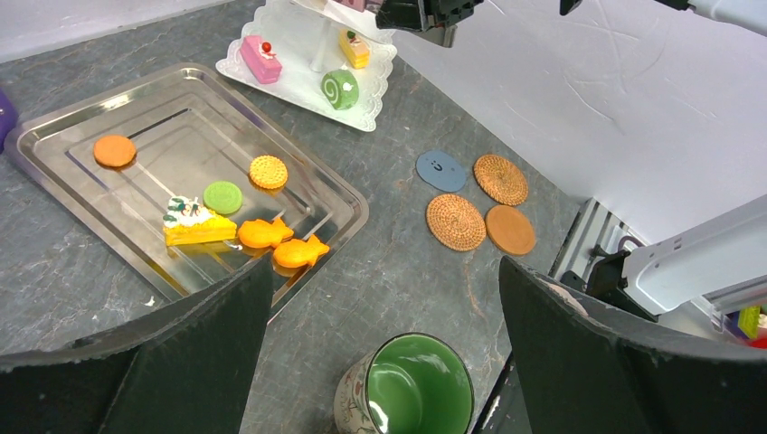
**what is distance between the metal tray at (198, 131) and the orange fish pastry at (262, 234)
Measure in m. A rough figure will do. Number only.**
0.18

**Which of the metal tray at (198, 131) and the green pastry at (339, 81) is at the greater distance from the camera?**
green pastry

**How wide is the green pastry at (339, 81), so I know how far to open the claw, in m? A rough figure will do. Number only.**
0.05

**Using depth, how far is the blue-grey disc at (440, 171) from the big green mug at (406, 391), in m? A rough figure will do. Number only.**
0.35

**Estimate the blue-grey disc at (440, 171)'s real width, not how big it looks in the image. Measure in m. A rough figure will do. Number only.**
0.09

